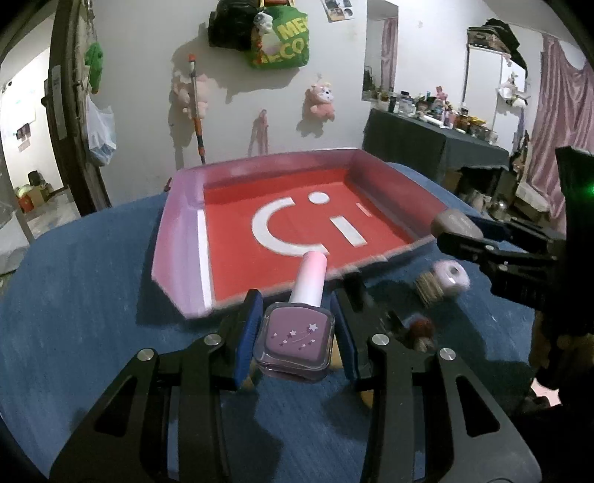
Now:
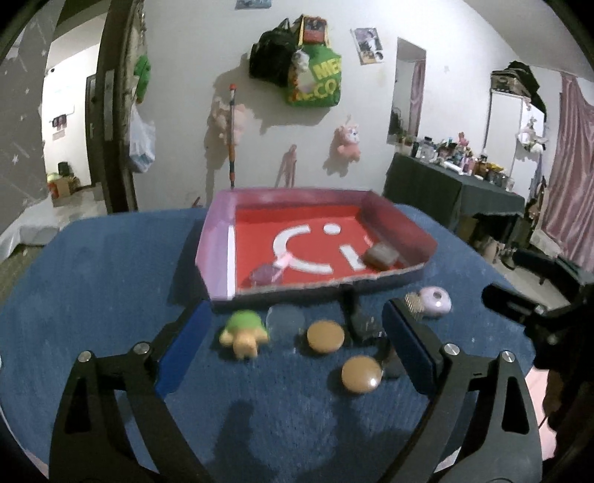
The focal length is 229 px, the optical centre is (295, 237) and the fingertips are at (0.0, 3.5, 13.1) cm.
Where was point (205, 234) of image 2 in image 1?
[165, 229]
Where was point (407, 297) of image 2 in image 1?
[422, 276]
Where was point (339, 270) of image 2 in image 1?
[336, 250]
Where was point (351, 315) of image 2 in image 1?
[360, 311]
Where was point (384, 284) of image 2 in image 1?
[392, 263]
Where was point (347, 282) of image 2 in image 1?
[351, 270]
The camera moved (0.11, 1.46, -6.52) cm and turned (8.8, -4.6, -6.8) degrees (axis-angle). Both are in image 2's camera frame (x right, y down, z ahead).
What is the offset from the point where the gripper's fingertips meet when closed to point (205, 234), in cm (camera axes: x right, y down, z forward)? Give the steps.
Match in image 1: (165, 229)
Lens distortion: too large to triangulate
Depth ~ 27.5 cm
Right of the camera ~ -11.4 cm
Down from the camera ~ -0.4 cm
Offset = (right, down, depth) - fingertips = (-11.4, -0.4, 27.5) - (0.0, 3.5, 13.1) = (-11.4, -3.9, 14.4) cm
Between the fingers? no
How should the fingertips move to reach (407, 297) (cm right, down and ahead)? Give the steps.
Match in image 1: (422, 276)
Lens distortion: noticeable, but triangulation still works here
Corrected for the turn = (422, 276) rotated by (-8.8, 4.6, 6.8) degrees = (445, 334)
Parallax in x = 445 - 407 = 38 px
Pixels from centre = 445 - 295 = 150 px
Depth = (focal length * move right - pixels from centre * move ahead) / parallax = (229 * 0.11 - 150 * (-6.52)) / 38 = (25.19 - (-978)) / 38 = 1003.19 / 38 = 26.4 cm
Right of the camera ~ 14.5 cm
Down from the camera ~ 7.7 cm
Offset = (right, down, depth) - fingertips = (14.5, 7.7, 26.4) - (0.0, 3.5, 13.1) = (14.5, 4.2, 13.3) cm
Between the fingers? no
